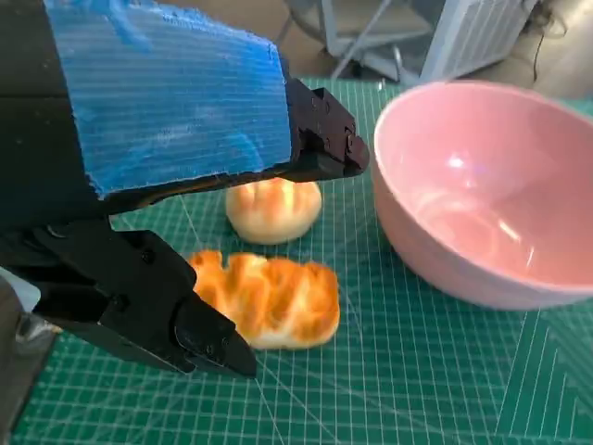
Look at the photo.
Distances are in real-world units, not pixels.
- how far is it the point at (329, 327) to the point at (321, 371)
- about 1.6 inches
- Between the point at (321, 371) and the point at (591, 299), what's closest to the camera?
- the point at (321, 371)
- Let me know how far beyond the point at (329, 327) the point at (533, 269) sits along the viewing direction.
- about 2.2 inches
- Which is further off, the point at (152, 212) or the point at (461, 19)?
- the point at (461, 19)
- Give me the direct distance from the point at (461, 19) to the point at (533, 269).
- about 54.5 inches
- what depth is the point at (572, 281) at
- about 9.8 inches
